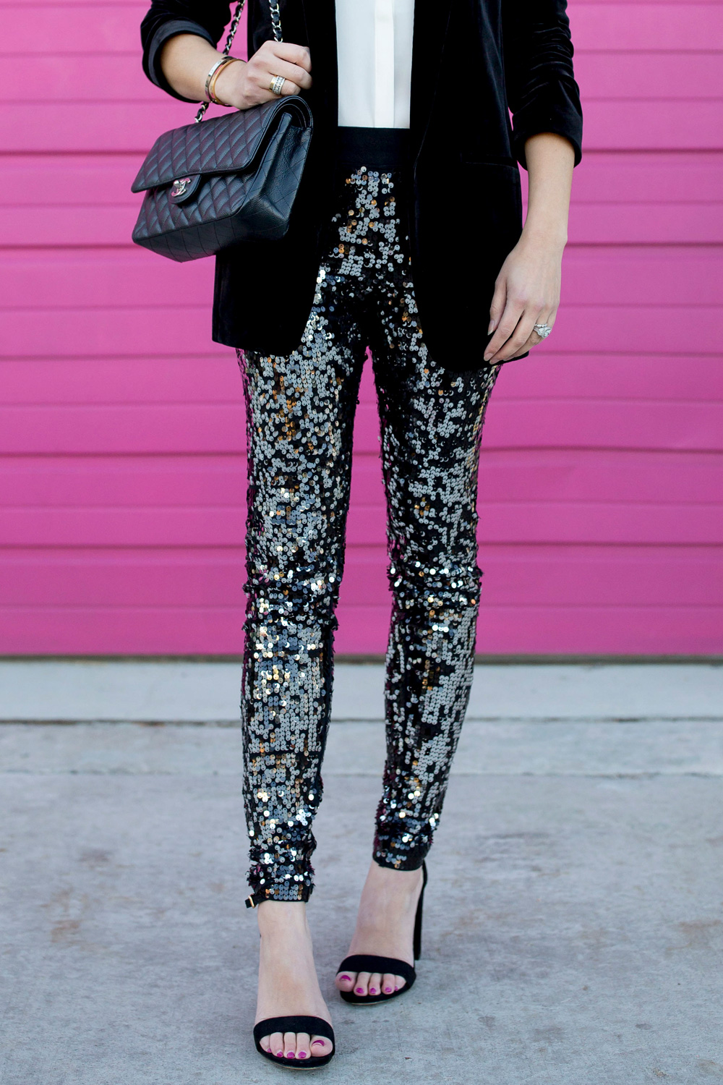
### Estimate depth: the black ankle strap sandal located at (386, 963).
195.5 cm from the camera.

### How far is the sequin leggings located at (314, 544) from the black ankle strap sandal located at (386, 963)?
Just about 54.6 cm.

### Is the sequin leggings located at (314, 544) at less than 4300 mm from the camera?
Yes

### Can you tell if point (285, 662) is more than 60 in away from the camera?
Yes

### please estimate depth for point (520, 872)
Roughly 228.0 cm.

